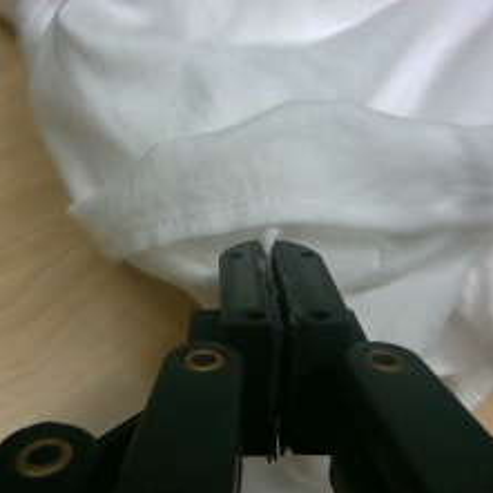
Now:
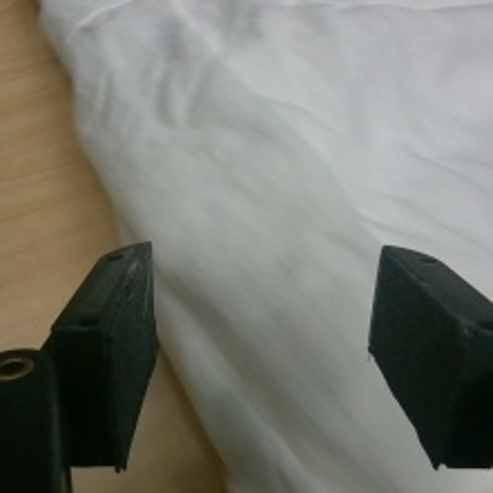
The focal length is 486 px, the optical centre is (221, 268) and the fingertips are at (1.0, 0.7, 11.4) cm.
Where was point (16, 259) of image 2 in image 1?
out of view
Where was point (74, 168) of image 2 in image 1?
[19, 127]
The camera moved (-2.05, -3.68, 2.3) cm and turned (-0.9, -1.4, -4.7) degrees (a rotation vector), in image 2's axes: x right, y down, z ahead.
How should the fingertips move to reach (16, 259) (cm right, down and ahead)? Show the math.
Match in image 1: out of view, so can't triangulate
Depth by eye ≈ 19.0 cm
Right of the camera = (x - centre x) · depth / focal length = (16 - 221) · 19.0 / 486 = -8.0 cm
Down from the camera = (y - centre y) · depth / focal length = (259 - 268) · 19.0 / 486 = -0.4 cm
From the fingertips = (right, down, depth) - fingertips = (-8.0, -0.4, 19.0) - (1.0, 0.7, 11.4) = (-9.0, -1.1, 7.6) cm
Is that point where the fingertips would close? no
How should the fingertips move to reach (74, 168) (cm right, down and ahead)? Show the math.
Match in image 1: (19, 127)
Lens distortion: small
Without the rotation = (19, 127) rotated by (0.9, 1.4, 4.7) degrees = (44, 105)
Disparity in y = 105 - 168 = -63 px
Pixels from centre = 105 - 268 = -163 px
Depth = (focal length · move down - pixels from centre · move ahead) / disparity = (486 · (-3.68) - (-163) · 2.3) / (-63) = (-1788.48 - (-374.9)) / (-63) = -1413.58 / (-63) = 22.4 cm
Right of the camera = (x - centre x) · depth / focal length = (74 - 221) · 22.4 / 486 = -6.8 cm
Down from the camera = (y - centre y) · depth / focal length = (168 - 268) · 22.4 / 486 = -4.6 cm
From the fingertips = (right, down, depth) - fingertips = (-6.8, -4.6, 22.4) - (1.0, 0.7, 11.4) = (-7.8, -5.3, 11.0) cm
Is that point where the fingertips would close? no
